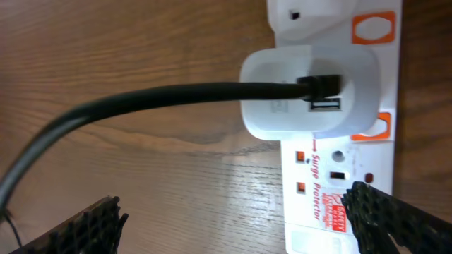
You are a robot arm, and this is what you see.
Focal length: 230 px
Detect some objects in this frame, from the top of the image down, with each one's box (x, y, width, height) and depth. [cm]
1. white power strip: [242, 0, 160, 254], 14.8 cm
2. white usb charger: [240, 45, 141, 95], 10.3 cm
3. black usb cable: [0, 75, 340, 142], 7.6 cm

